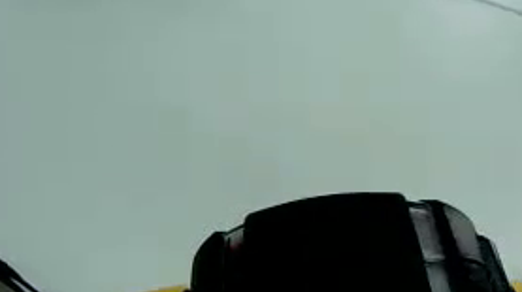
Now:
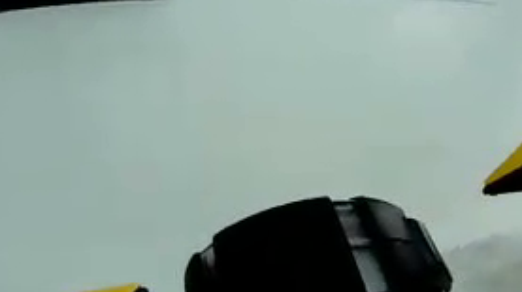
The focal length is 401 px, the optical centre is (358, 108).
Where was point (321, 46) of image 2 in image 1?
[380, 29]
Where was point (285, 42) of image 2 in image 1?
[344, 17]
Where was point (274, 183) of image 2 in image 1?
[310, 162]
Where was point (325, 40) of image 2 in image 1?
[385, 24]
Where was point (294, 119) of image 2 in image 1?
[343, 98]
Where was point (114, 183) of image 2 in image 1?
[133, 126]
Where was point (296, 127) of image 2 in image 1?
[344, 107]
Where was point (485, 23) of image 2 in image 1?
out of view
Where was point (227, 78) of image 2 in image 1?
[277, 40]
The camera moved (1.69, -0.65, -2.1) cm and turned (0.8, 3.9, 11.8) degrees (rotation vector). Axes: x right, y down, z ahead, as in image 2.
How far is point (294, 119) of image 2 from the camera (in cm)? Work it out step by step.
Match in image 1: (343, 98)
Lens distortion: small
Corrected for the turn = (343, 98) rotated by (-0.8, -3.9, -11.8) degrees = (315, 110)
Parallax in x = 315 − 294 = 21 px
Pixels from centre = 315 − 358 = -43 px
Depth = (focal length × move right − pixels from centre × move ahead) / parallax = (401 × 1.69 − (-43) × (-2.1)) / 21 = (677.69 − 90.3) / 21 = 587.39 / 21 = 28.0 cm
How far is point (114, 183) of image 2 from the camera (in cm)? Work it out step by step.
Match in image 1: (133, 126)
Lens distortion: too large to triangulate
Depth by eye ≈ 20.2 cm
